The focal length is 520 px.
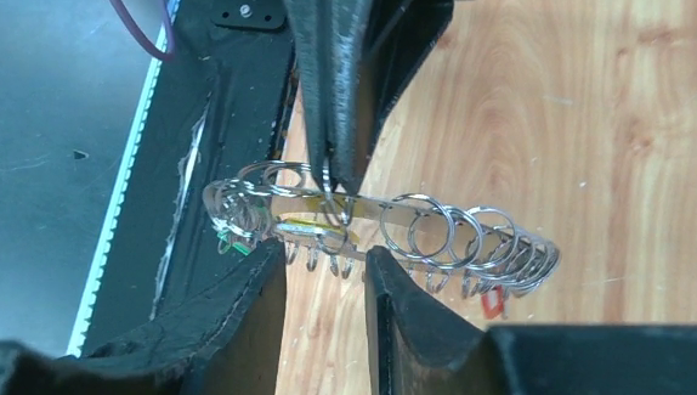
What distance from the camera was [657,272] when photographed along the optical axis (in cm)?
37.3

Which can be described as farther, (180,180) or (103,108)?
(103,108)

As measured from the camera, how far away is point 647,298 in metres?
0.369

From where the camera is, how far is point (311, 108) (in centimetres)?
14.2

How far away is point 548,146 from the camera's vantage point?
1.330 feet

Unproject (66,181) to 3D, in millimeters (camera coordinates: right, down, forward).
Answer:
(-248, -14, 453)

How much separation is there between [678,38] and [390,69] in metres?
0.361

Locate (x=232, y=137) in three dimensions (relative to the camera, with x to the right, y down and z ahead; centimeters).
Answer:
(-9.9, -5.1, 44.2)

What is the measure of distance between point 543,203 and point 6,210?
0.454 meters

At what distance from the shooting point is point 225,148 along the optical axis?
1.448ft

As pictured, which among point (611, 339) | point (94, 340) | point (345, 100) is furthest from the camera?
point (94, 340)

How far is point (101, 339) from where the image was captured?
1.355 ft

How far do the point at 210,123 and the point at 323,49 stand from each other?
33.1 cm

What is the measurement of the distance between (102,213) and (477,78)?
0.335m

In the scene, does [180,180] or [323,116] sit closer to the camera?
[323,116]

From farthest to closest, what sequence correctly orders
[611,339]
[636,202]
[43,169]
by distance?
[43,169] > [636,202] > [611,339]

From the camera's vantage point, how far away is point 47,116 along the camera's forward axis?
0.473 metres

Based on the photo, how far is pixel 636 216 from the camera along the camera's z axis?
1.259ft

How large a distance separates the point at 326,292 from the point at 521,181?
17.3cm

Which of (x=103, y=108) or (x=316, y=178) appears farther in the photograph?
(x=103, y=108)

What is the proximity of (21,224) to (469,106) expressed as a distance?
0.397 m

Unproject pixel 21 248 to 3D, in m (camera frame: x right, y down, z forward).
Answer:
(-0.282, 0.044, 0.444)

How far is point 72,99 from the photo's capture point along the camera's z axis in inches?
18.63
